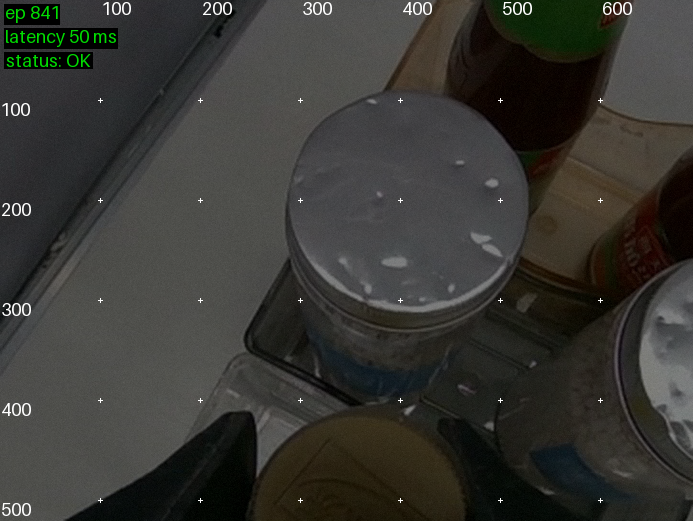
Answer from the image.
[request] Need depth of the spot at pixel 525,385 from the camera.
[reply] 27.2 cm
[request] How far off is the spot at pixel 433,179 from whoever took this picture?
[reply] 17.7 cm
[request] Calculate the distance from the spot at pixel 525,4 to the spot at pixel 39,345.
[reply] 23.7 cm
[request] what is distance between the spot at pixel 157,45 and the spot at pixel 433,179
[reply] 25.4 cm
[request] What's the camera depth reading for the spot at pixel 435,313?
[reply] 16.9 cm
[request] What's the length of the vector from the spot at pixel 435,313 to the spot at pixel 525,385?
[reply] 11.8 cm
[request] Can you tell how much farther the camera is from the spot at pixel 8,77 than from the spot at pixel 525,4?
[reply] 10.4 cm
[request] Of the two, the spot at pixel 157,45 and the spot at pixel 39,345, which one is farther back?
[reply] the spot at pixel 157,45
